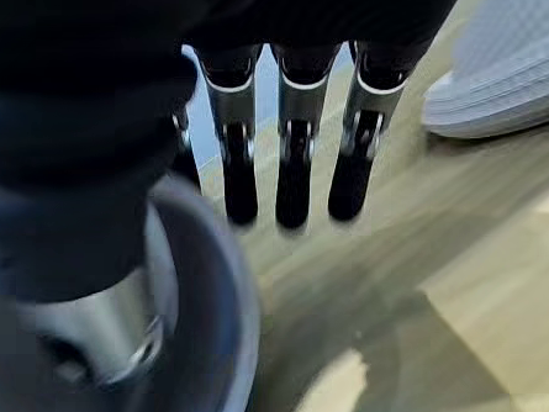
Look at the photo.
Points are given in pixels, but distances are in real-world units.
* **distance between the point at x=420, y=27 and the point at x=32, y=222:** 0.08 m
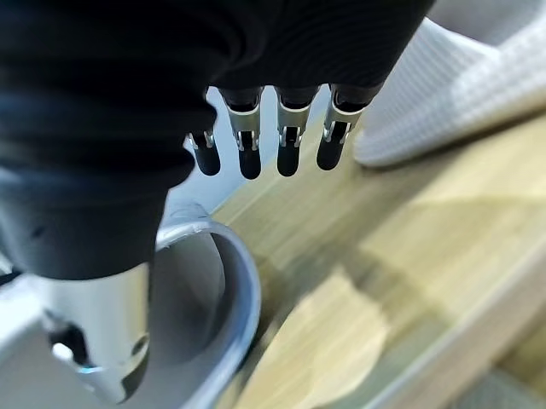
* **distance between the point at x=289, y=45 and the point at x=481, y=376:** 0.13 m
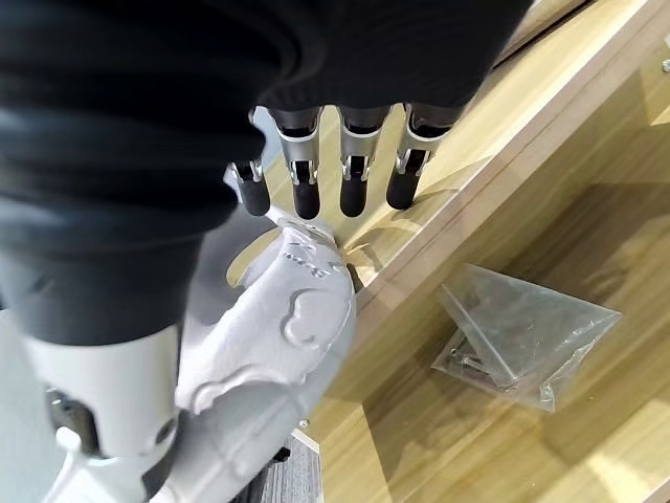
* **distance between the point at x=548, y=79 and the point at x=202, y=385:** 0.20 m
